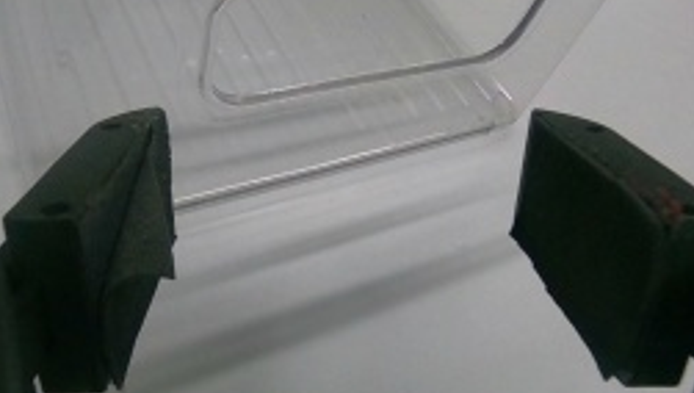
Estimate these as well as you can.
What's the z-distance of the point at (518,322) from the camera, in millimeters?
163 millimeters
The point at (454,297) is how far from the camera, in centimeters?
16.1 centimeters
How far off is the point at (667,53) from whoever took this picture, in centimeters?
26.7 centimeters
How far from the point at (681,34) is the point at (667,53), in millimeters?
24 millimeters
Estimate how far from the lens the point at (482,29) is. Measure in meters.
0.238 meters
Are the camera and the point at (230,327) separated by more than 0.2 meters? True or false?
false
